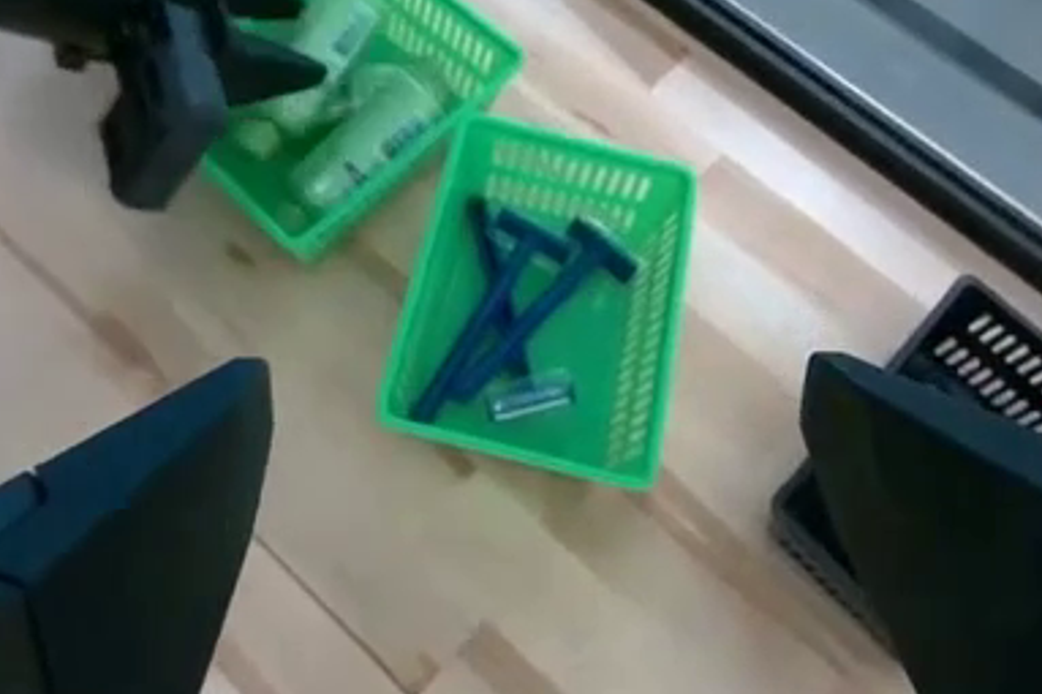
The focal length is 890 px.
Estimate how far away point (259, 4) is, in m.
0.391
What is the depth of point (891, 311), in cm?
44.3
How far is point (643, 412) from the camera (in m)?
0.369
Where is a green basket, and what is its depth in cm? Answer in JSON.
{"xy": [553, 175], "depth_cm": 42.3}
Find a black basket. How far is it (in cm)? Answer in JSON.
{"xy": [978, 352], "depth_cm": 39.9}
